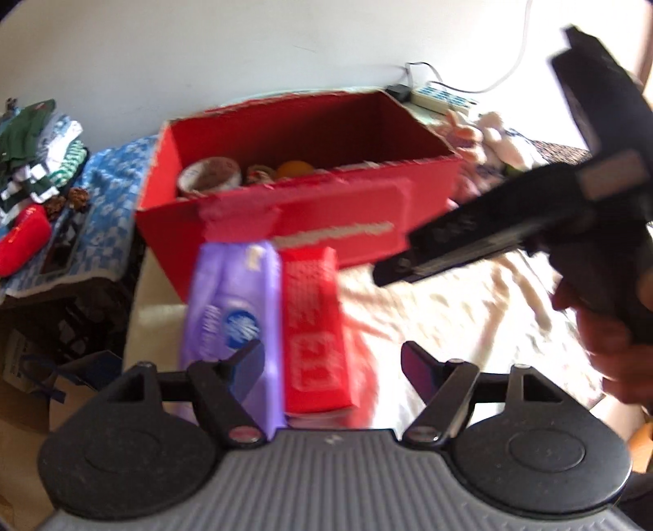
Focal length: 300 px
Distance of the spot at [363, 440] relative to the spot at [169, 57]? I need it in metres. 0.796 metres.
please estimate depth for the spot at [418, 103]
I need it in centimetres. 63.3 centimetres.
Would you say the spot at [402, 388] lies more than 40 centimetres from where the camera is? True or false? False.
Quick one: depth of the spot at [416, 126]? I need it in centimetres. 30.3 centimetres.
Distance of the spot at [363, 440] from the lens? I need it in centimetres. 5.9 centimetres.
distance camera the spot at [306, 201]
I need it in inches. 9.6 inches.
